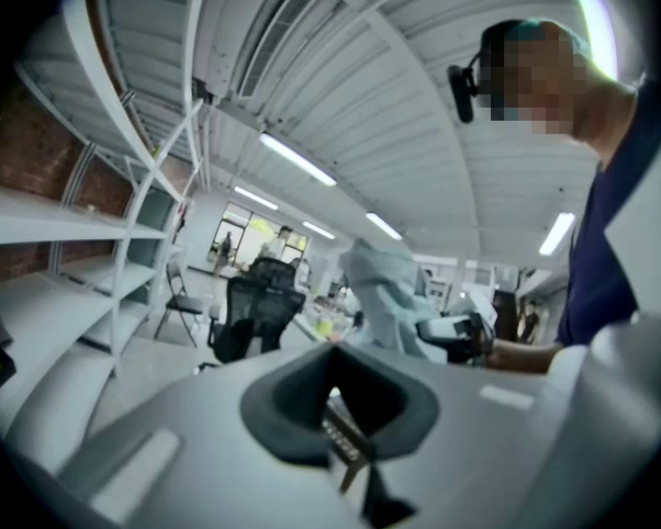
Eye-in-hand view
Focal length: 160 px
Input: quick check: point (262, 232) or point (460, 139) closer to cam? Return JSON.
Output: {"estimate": "point (460, 139)"}
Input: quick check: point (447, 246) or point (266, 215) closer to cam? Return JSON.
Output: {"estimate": "point (447, 246)"}
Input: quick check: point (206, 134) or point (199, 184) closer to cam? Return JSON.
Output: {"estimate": "point (206, 134)"}
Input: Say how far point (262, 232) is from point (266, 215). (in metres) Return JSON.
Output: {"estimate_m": 0.49}
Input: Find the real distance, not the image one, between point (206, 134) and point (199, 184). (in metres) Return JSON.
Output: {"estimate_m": 2.99}
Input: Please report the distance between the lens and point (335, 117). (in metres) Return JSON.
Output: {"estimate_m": 1.47}
